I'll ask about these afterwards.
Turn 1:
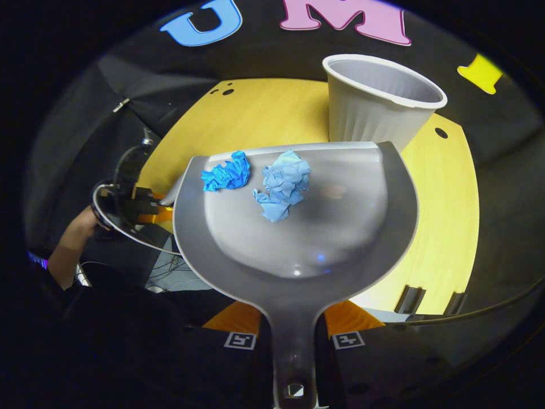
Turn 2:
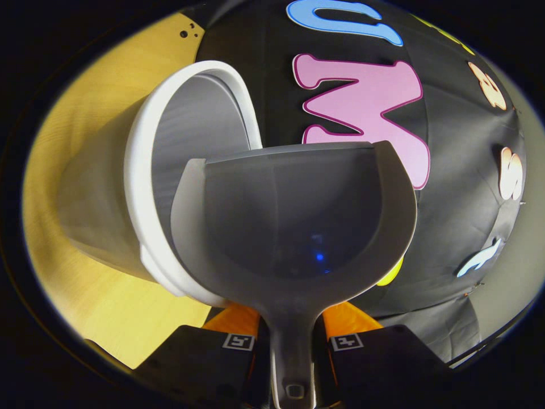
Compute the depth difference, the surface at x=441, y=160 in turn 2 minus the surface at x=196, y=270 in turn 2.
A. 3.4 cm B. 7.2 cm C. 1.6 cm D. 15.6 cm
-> D
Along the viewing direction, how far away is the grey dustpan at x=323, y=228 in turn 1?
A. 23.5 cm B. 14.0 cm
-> B
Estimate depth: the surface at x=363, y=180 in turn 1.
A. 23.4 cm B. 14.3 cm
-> B
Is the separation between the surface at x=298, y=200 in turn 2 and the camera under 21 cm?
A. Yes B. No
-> A
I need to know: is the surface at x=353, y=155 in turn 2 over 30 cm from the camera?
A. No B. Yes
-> A
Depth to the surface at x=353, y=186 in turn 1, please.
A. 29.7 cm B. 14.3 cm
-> B
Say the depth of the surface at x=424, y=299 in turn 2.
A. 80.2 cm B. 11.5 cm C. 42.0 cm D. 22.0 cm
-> C
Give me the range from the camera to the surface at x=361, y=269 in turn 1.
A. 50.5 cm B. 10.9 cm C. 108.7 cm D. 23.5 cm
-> B
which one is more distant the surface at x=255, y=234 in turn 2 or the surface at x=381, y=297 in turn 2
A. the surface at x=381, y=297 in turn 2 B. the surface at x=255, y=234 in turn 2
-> A
